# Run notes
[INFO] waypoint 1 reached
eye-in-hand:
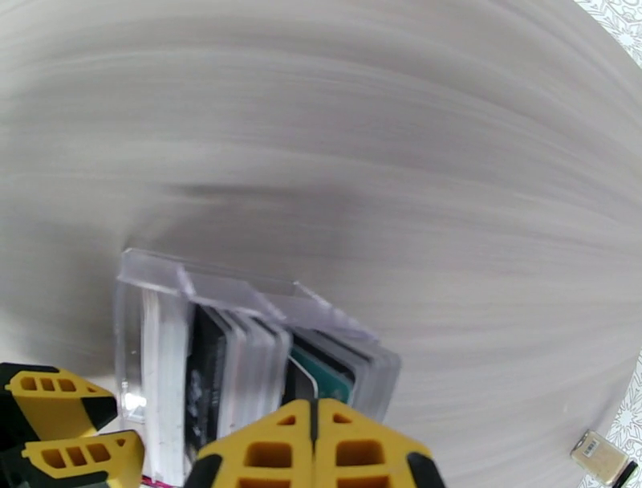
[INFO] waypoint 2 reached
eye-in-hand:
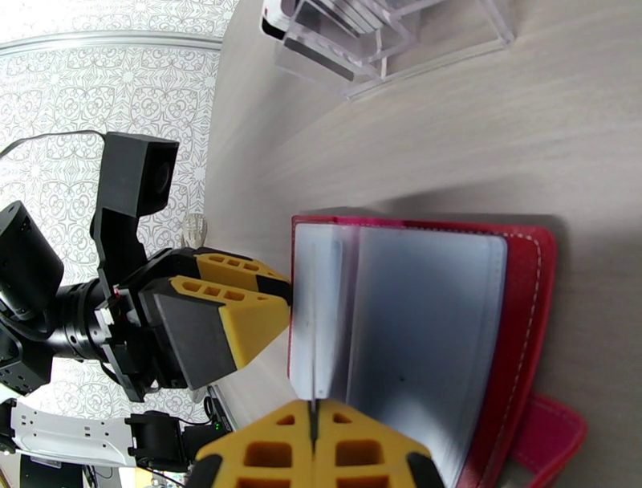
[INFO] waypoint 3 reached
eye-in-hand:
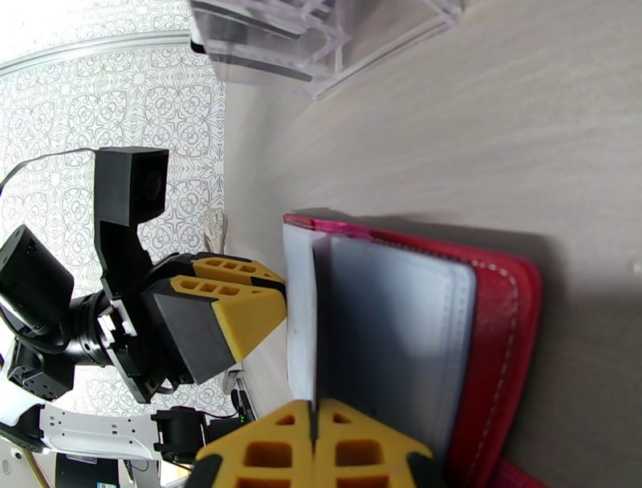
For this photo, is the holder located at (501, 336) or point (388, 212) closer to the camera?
the holder located at (501, 336)
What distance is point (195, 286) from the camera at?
172 millimeters
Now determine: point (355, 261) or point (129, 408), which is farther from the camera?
point (129, 408)
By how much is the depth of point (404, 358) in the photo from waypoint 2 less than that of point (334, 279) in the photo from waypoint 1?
71 millimeters
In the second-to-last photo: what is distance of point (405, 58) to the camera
113 millimeters
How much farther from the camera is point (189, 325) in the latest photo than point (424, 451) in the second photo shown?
98 millimeters
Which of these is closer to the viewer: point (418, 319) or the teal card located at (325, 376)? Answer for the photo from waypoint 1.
the teal card located at (325, 376)
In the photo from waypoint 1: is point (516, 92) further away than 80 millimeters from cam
yes
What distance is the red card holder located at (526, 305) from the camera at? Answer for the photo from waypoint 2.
67 millimeters
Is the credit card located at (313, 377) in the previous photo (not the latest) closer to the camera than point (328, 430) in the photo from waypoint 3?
no
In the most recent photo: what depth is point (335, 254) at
112 millimeters
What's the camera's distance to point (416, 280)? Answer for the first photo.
179 millimeters
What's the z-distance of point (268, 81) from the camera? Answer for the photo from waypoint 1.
155 millimeters
